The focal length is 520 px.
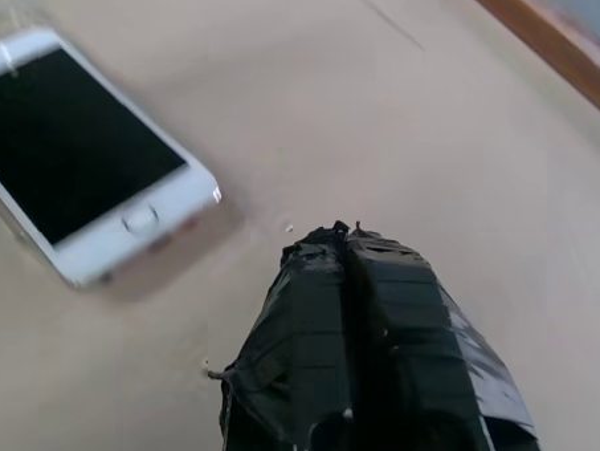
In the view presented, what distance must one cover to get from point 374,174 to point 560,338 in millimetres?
77

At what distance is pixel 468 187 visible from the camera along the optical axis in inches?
7.26

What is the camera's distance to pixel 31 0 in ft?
0.672

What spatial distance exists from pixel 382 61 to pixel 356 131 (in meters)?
0.042

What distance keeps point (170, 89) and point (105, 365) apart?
10.2 cm

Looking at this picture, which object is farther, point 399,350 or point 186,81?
point 186,81

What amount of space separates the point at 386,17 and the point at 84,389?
190 millimetres

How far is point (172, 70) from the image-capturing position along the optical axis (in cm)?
19.5

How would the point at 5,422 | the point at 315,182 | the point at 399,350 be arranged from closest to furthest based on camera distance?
1. the point at 399,350
2. the point at 5,422
3. the point at 315,182

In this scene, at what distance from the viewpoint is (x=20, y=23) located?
7.77 inches

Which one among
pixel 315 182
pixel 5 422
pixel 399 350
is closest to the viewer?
pixel 399 350

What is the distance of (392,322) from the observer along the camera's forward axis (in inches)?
2.57

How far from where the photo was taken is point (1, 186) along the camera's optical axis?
16.0 cm

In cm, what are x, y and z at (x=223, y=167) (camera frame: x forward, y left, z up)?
(17.5, 2.6, 1.9)

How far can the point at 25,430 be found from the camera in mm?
128

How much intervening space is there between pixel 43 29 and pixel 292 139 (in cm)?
10.8

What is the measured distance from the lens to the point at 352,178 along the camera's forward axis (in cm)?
18.0

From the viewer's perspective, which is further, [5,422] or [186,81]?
[186,81]

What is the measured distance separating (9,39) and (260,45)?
0.316 ft

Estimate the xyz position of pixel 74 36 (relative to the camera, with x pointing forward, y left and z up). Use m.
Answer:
(0.198, 0.088, 0.074)

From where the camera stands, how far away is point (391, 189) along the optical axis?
7.08 inches

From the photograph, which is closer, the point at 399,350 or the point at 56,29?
the point at 399,350

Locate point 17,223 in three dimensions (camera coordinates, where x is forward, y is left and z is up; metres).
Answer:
(0.156, 0.086, 0.001)
